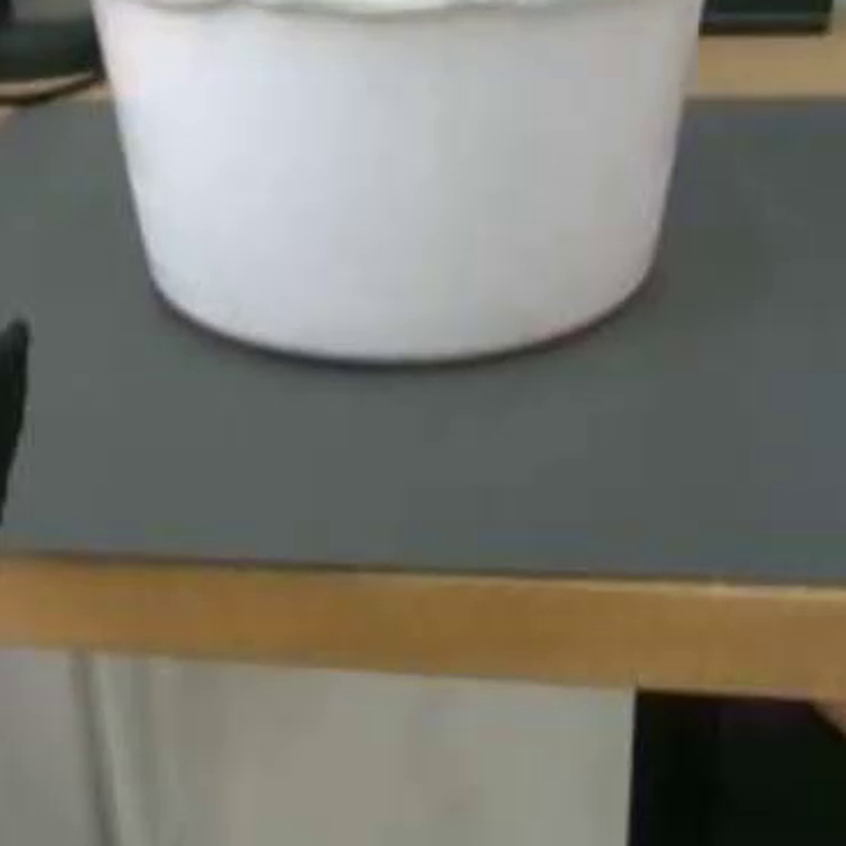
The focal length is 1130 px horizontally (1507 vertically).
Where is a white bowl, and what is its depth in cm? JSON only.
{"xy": [402, 95], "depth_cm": 32.8}
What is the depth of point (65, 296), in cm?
43.2
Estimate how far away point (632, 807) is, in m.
1.13
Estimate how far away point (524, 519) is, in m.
0.30
